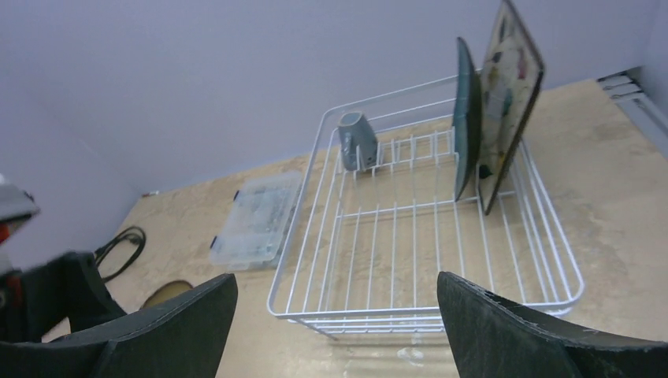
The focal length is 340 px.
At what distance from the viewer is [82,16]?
0.626 metres

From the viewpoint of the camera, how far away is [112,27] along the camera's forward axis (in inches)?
25.04

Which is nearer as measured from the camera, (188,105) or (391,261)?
(391,261)

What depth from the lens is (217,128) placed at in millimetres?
780

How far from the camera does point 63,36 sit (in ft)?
2.163

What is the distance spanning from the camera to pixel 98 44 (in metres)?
0.662

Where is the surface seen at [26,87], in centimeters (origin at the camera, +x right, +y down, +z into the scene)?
(-70.2, -23.6, 75.6)

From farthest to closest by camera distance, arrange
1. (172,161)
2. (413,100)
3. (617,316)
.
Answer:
(172,161), (413,100), (617,316)

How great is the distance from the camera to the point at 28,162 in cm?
74.4

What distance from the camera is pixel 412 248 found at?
50.2 centimetres

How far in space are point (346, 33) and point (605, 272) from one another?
0.517 m

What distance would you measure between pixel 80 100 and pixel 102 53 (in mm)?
161

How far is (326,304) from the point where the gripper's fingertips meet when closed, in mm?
367

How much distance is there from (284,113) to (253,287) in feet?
1.206

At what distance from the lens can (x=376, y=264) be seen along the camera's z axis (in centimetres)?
50.6

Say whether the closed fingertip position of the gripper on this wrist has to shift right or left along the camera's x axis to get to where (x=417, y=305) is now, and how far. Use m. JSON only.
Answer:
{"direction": "right", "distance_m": 0.101}

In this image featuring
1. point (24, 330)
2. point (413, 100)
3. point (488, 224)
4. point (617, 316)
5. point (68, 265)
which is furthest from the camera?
point (413, 100)

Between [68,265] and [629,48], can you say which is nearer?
[68,265]

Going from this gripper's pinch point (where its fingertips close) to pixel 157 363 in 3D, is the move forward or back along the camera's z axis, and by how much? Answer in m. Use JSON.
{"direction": "back", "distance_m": 0.067}

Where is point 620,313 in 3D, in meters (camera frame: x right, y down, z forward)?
(0.291, 0.124, 0.350)

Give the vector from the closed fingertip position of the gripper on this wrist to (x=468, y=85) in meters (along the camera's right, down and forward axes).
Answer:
(0.149, -0.160, 0.244)

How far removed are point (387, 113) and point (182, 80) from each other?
0.427 m

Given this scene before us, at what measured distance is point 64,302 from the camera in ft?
0.846

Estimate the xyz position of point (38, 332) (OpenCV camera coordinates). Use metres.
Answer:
(-0.206, 0.095, 0.230)

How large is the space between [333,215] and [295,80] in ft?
0.913

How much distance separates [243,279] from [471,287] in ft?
1.737

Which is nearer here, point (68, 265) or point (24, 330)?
point (24, 330)
